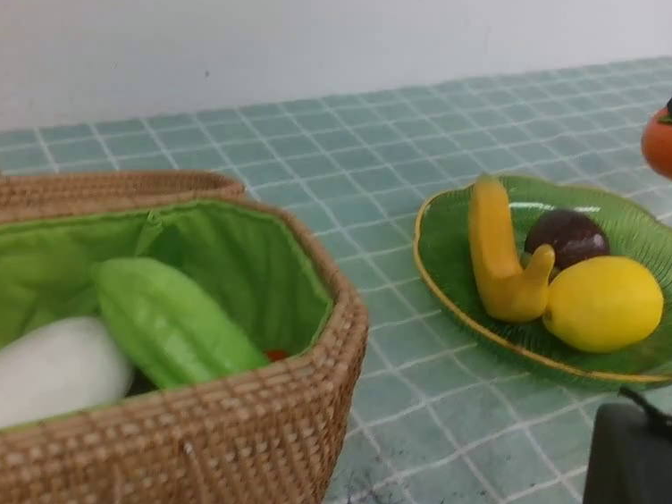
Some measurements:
Q1. Is the point at (x=90, y=272) nearer the camera than the point at (x=645, y=200) is? (Y/N)
A1. Y

